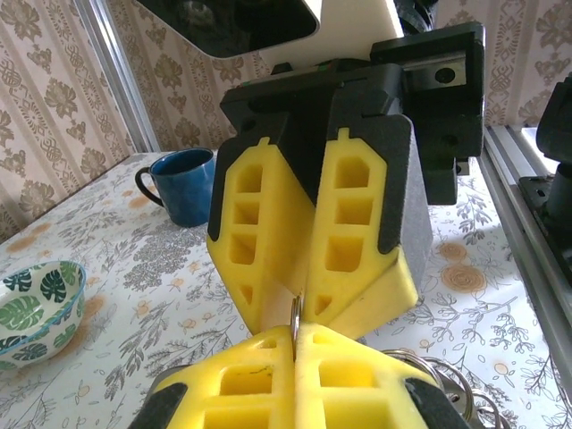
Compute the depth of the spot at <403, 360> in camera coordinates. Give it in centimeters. 26.8 centimeters.
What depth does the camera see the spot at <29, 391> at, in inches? 11.9 inches.
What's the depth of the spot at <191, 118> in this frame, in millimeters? 785 millimeters.
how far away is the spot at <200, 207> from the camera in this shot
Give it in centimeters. 47.8 centimeters.
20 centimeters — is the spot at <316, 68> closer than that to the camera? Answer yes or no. Yes.
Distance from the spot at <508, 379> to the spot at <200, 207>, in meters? 0.385 meters.
